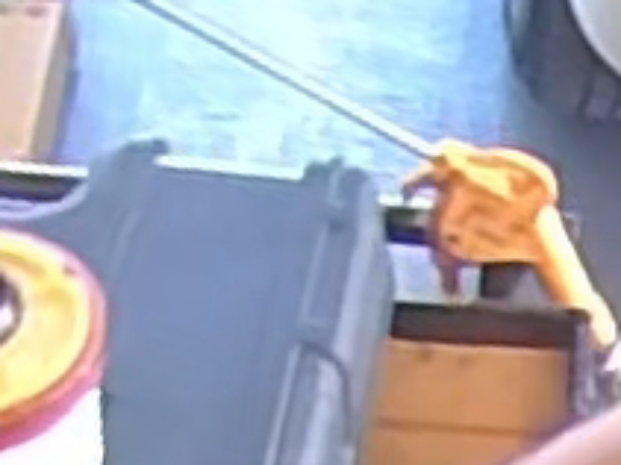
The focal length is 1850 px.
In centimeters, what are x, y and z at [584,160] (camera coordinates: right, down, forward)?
(30.7, -8.2, 207.4)

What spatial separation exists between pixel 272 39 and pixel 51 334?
1817 millimetres

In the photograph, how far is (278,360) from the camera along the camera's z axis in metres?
0.593

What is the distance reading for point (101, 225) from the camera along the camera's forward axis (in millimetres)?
633

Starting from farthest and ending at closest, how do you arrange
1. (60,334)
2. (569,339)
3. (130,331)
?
(569,339) > (130,331) > (60,334)

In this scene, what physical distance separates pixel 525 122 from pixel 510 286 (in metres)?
1.254

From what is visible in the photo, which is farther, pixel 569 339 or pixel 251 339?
pixel 569 339

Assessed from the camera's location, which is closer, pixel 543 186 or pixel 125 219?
pixel 125 219

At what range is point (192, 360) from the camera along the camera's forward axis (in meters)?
0.589

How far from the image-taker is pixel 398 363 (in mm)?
769

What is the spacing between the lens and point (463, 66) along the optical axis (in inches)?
85.74

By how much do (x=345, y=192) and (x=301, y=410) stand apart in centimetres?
10.0

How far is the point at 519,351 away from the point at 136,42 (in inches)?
59.98

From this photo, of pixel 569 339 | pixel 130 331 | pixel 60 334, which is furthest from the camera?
pixel 569 339

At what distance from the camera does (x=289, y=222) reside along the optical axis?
643 mm

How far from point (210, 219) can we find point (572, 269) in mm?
225

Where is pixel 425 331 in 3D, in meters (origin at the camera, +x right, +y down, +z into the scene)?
(0.047, 0.041, 0.766)

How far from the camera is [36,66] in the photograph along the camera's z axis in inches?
83.04

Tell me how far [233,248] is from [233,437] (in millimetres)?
84

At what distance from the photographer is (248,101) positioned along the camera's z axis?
220.0 centimetres

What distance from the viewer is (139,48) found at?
2222 mm

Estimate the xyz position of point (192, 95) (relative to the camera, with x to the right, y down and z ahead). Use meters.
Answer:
(-0.137, -0.160, 2.210)
